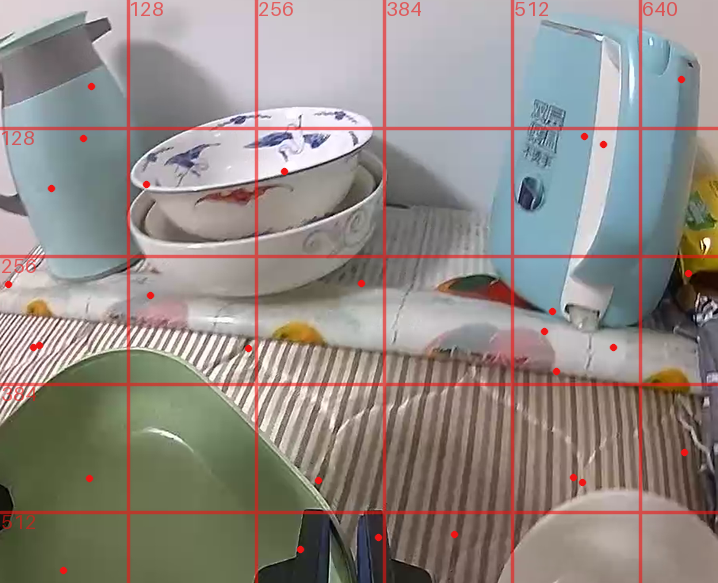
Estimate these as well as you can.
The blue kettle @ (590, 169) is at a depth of 10.0 inches.
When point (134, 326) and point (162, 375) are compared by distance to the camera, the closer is point (162, 375).
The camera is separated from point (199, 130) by 15.7 inches.
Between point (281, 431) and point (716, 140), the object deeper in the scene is point (716, 140).
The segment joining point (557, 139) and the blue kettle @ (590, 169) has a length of 1.1 inches.
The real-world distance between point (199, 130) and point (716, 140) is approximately 18.1 inches.
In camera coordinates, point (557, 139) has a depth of 10.6 inches.
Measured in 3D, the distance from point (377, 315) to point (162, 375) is 7.0 inches.
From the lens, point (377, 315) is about 12.2 inches away.
